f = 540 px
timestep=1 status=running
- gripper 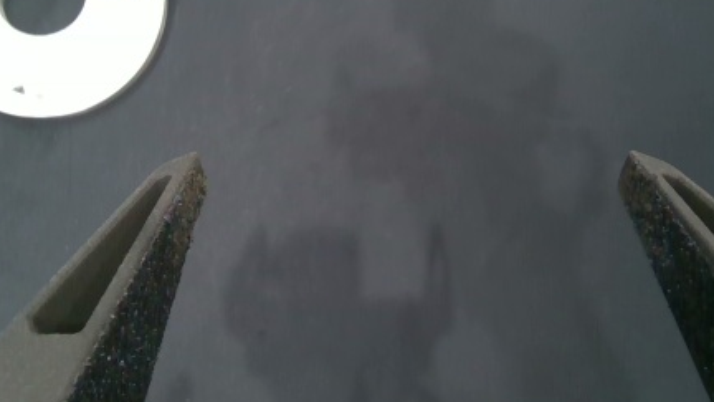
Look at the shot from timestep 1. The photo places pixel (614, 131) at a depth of 33.2 centimeters.
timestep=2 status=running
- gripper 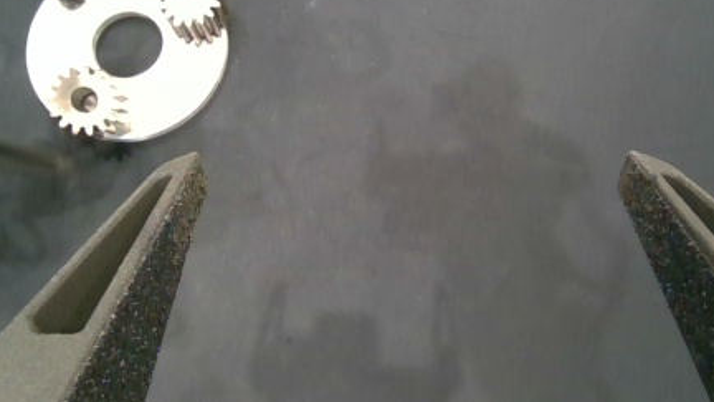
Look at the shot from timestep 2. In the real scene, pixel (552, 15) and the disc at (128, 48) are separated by 30.8 centimeters, point to point.
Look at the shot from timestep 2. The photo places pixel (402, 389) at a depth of 34.3 centimeters.
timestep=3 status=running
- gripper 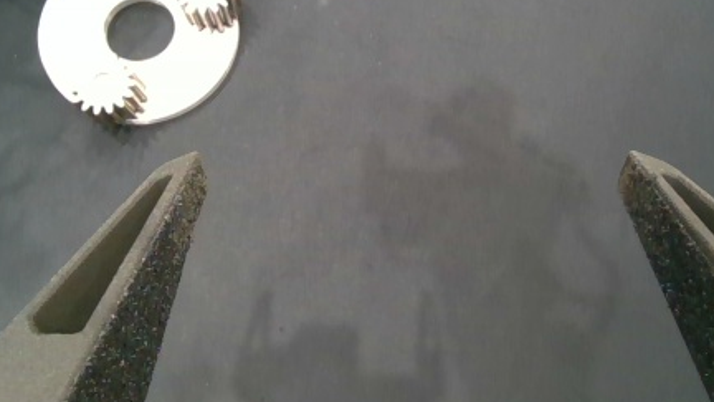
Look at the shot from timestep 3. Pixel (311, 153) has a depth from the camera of 37.3 centimeters.
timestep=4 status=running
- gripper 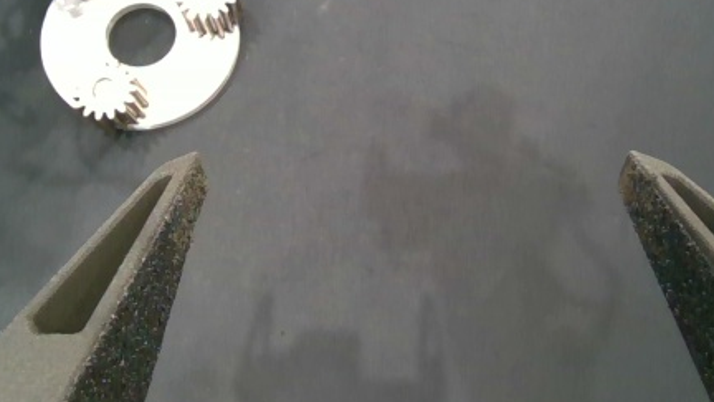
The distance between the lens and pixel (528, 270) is 36.5 centimeters.
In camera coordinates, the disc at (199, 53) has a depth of 38.0 centimeters.
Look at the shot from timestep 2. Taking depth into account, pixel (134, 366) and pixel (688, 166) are 39.5 centimeters apart.
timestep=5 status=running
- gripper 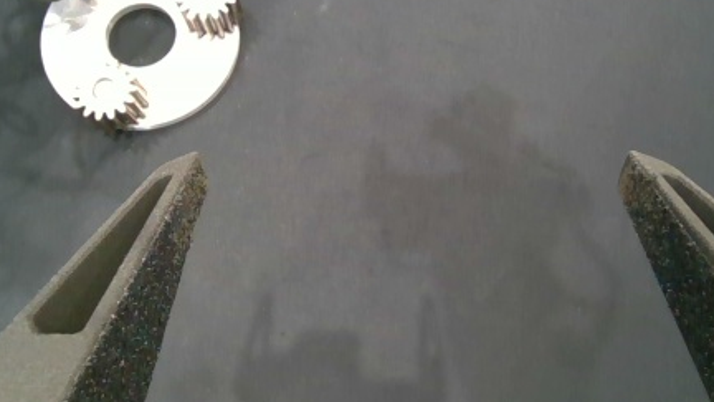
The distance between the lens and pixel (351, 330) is 35.2 centimeters.
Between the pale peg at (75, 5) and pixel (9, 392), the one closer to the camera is pixel (9, 392).
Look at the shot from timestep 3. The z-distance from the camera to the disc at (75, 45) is 37.3 centimeters.
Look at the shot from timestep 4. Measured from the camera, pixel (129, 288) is 8.6 centimeters away.
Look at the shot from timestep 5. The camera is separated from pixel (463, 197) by 37.3 centimeters.
